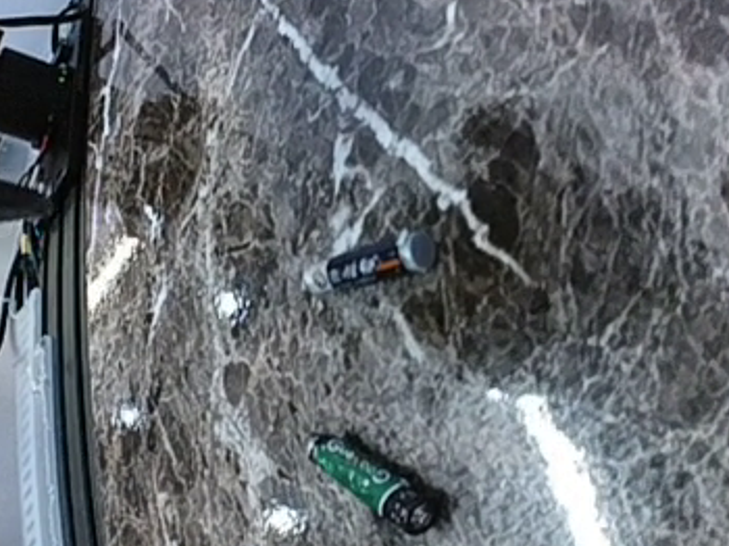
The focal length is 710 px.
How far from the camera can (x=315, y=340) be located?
8.24 inches

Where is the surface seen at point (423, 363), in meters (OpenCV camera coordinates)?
(0.015, 0.022, 0.174)

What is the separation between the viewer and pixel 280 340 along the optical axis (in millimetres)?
223

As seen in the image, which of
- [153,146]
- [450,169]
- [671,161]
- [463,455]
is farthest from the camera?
[153,146]

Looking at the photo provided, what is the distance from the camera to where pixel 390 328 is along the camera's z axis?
0.186 metres

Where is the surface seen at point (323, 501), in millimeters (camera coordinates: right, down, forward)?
(-12, 63, 190)

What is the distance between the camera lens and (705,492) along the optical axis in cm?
11.3

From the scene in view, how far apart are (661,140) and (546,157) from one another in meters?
0.030

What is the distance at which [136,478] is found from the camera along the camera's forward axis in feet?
0.930

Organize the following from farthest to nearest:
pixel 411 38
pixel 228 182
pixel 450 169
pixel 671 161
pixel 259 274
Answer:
pixel 228 182 → pixel 259 274 → pixel 411 38 → pixel 450 169 → pixel 671 161

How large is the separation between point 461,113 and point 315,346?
0.259 ft

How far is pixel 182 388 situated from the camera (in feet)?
0.874

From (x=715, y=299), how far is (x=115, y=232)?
1.026 ft

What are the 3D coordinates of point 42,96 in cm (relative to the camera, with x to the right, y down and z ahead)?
(-23.8, -12.8, 48.1)

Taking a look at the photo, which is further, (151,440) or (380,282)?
(151,440)

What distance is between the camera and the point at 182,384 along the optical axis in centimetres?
26.7

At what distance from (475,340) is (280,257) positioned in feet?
0.299

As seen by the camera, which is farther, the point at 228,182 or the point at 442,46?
the point at 228,182

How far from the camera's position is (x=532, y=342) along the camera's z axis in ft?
0.495

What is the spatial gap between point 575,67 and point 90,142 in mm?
371

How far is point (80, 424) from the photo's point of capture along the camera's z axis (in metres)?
0.349

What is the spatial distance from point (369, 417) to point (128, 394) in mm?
163

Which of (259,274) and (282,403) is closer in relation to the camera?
(282,403)
